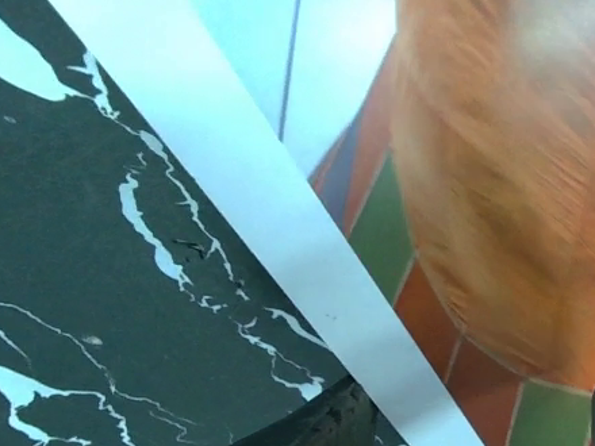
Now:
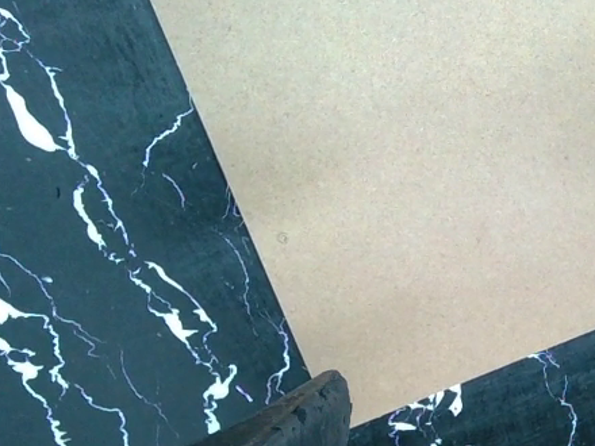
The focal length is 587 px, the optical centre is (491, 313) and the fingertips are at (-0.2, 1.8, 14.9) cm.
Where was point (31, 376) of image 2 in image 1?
out of view
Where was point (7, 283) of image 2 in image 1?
[20, 347]
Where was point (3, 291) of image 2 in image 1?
[16, 360]
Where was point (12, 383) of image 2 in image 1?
out of view
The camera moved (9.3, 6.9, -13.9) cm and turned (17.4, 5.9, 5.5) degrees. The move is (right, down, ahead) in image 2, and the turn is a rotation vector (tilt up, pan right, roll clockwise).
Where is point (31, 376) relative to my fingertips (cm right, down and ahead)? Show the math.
Match in image 1: out of view, so can't triangulate
Depth by eye ~ 26.4 cm
Right of the camera ~ -21.0 cm
Down from the camera ~ 2.9 cm
From the fingertips = (right, down, depth) - fingertips = (-21.0, 2.9, 26.4) - (-0.2, 1.8, 14.9) = (-20.8, 1.1, 11.5) cm
Would closing now pinch that exact spot? no
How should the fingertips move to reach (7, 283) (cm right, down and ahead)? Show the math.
Match in image 1: (20, 347)
Lens distortion: small
Corrected for the turn = (20, 347) rotated by (-17.4, -5.9, -5.5) degrees = (-121, 607)
Parallax in y = 607 - 283 = 324 px
Pixels from centre = 607 - 313 = 294 px
Depth = (focal length * move down - pixels from centre * move ahead) / parallax = (587 * 6.9 - 294 * (-13.9)) / 324 = (4050.3 - (-4086.6)) / 324 = 8136.9 / 324 = 25.1 cm
Right of the camera ~ -21.0 cm
Down from the camera ~ -1.3 cm
From the fingertips = (right, down, depth) - fingertips = (-21.0, -1.3, 25.1) - (-0.2, 1.8, 14.9) = (-20.8, -3.1, 10.2) cm
Would closing now pinch that exact spot? no
